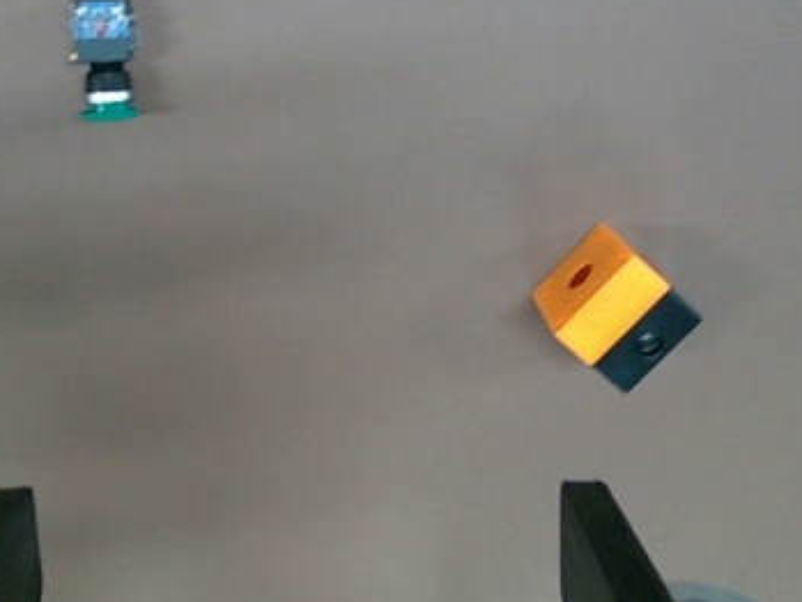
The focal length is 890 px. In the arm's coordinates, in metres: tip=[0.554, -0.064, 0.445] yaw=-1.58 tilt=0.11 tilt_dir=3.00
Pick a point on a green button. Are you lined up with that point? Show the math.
Green button: at (104, 56)
Going straight down, the gripper lands at: (345, 119)
Error right in the image ≈ -0.150 m
Error up in the image ≈ 0.048 m
Image right, in the arm's axes = (cos(yaw), sin(yaw)) = (cos(-1.58), sin(-1.58)) = (-0.009, -1.000)
Image up, in the arm's axes = (-sin(yaw), cos(yaw)) = (1.000, -0.009)
Move = error right × image right + error up × image up = -0.150 × (-0.009, -1.000) + 0.048 × (1.000, -0.009) = (0.049, 0.150) m
Target = tip + move = (0.554, -0.064) + (0.049, 0.150) = (0.603, 0.086) m
Distance to move = √(0.049² + 0.150²) = 0.158 m
Lined up (within 0.02 m)? 0.158 ≥ 0.02, so no
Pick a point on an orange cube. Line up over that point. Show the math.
Orange cube: at (612, 306)
Going straight down, the gripper lands at: (345, 119)
Error right in the image ≈ 0.166 m
Error up in the image ≈ -0.109 m
Image right, in the arm's axes = (cos(yaw), sin(yaw)) = (cos(-1.58), sin(-1.58)) = (-0.009, -1.000)
Image up, in the arm's axes = (-sin(yaw), cos(yaw)) = (1.000, -0.009)
Move = error right × image right + error up × image up = 0.166 × (-0.009, -1.000) + (-0.109) × (1.000, -0.009) = (-0.110, -0.165) m
Target = tip + move = (0.554, -0.064) + (-0.110, -0.165) = (0.444, -0.229) m
Distance to move = √((-0.110)² + (-0.165)²) = 0.198 m
Lined up to begin with (within 0.02 m)? 0.198 ≥ 0.02, so no
